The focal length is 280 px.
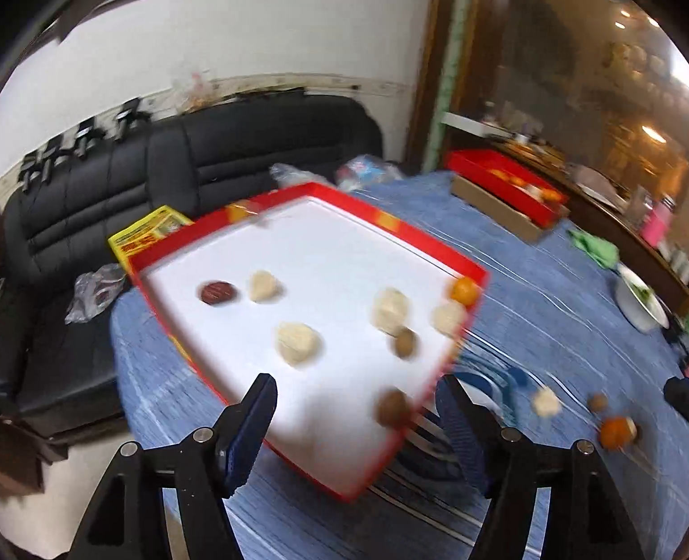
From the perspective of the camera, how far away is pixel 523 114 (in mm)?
841

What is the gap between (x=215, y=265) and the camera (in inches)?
9.75

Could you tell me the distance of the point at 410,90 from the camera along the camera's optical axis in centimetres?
136.9

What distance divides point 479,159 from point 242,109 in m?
0.898

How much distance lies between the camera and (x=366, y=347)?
0.207 m

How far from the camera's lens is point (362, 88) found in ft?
4.059

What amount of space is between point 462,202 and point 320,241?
328 millimetres

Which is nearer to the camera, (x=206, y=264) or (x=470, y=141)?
(x=206, y=264)

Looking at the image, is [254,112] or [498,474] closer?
[498,474]

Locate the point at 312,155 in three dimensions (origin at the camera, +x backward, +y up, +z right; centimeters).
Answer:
(-110.2, 53.8, -13.7)

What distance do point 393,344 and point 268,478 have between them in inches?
5.07

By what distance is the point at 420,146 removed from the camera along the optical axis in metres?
1.361

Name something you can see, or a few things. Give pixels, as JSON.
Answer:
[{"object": "red tray", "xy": [474, 270]}]

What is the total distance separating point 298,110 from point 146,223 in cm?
74.6

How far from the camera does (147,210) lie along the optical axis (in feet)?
2.643

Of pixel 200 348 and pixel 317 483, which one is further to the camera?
pixel 200 348

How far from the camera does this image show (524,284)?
310 millimetres

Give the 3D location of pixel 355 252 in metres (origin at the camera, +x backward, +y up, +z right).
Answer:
(-0.298, 0.030, 0.011)
